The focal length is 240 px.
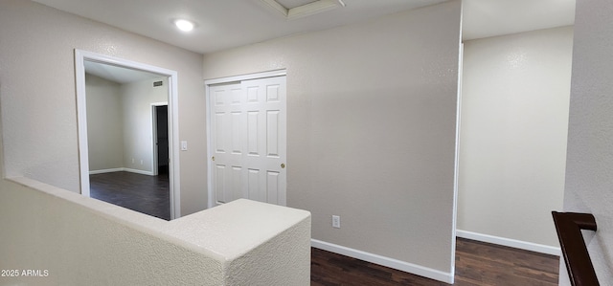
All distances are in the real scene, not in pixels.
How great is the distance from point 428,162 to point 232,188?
2.43m

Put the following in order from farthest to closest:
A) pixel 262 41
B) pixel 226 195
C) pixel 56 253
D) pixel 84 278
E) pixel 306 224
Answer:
pixel 226 195
pixel 262 41
pixel 56 253
pixel 84 278
pixel 306 224

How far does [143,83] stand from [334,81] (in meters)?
6.20

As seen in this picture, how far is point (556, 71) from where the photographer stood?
7.82ft

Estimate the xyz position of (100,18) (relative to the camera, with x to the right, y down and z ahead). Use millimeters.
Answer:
(-1915, -1155, 2250)

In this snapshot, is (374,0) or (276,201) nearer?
(374,0)

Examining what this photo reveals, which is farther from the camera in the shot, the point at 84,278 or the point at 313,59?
the point at 313,59

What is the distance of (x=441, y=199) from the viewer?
1.99 m

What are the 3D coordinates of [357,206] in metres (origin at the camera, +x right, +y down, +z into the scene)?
(0.50, 0.62, 2.37)

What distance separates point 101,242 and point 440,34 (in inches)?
98.0

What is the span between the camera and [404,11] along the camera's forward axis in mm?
2076

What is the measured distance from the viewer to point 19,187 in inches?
63.9

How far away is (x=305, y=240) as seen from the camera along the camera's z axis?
89 centimetres

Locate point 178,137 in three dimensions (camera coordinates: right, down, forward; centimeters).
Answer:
(-161, -7, 305)

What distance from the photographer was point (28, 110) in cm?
194

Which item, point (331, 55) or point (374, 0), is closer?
point (374, 0)

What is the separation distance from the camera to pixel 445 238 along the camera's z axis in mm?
1993

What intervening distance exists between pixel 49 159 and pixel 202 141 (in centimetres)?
152

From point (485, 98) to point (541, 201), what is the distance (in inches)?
47.1

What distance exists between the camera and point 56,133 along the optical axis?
2.09 m

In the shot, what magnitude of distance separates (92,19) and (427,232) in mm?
3592

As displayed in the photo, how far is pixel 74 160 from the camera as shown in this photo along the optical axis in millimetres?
2201

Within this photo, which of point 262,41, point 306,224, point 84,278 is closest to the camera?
point 306,224
